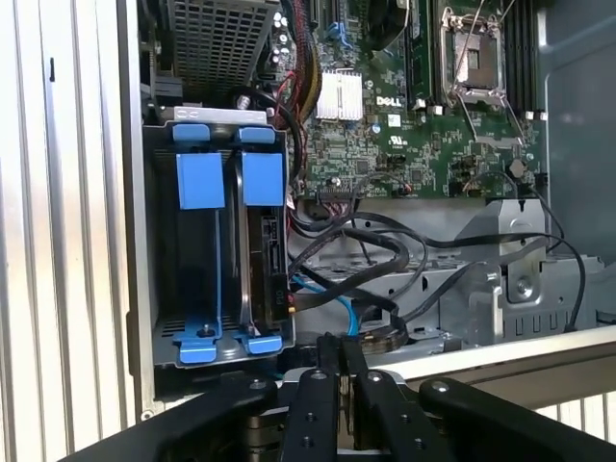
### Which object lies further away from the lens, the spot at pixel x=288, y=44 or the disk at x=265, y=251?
the spot at pixel x=288, y=44

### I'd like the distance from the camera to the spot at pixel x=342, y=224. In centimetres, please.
32.9 cm

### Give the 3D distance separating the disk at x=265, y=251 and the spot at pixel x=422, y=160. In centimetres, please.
24.3 cm

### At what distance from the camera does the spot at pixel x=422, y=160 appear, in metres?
0.376 m

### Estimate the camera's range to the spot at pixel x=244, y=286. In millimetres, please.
195 mm

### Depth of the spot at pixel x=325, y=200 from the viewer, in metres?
0.339 m

